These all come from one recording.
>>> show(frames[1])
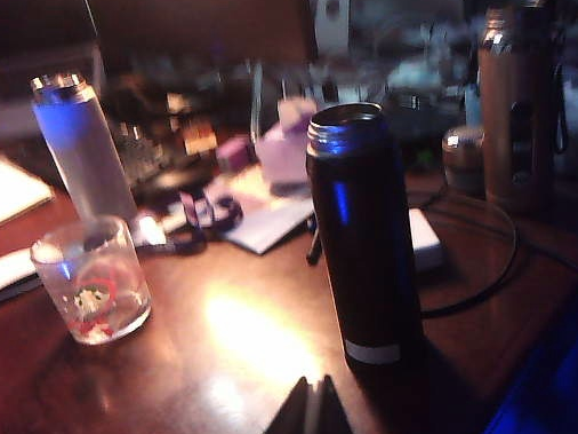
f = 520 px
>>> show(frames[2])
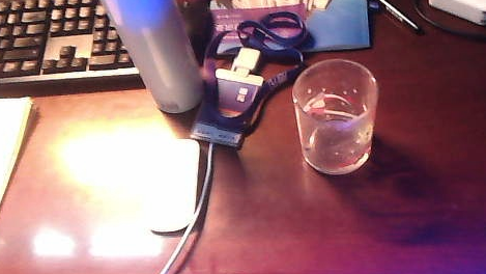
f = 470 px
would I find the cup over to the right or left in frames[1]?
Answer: Left
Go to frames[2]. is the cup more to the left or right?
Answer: Right
